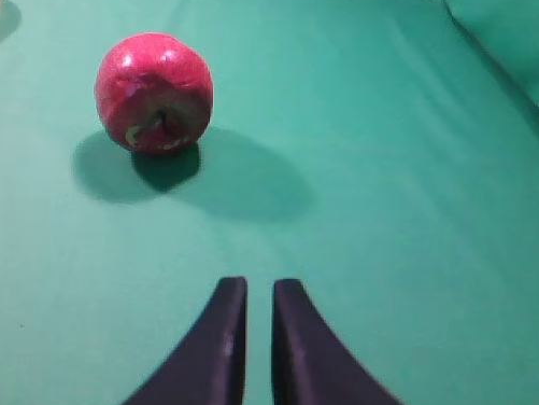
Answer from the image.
Q1. Width across the apple seen at (153, 93), please. (Unit: cm)
A1. 7.5 centimeters

Q2. Work out how far the apple seen at (153, 93) is from the camera's viewpoint. (Unit: cm)
A2. 32.5 centimeters

